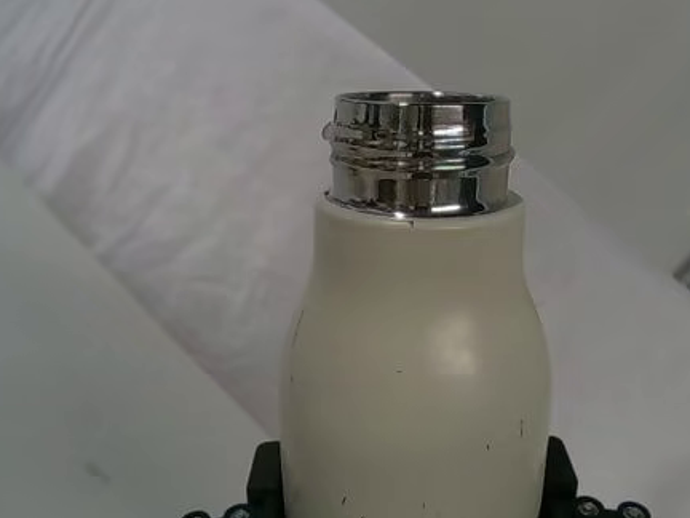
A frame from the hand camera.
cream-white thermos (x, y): <417, 382>
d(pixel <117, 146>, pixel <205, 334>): 22 centimetres
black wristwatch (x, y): not in view
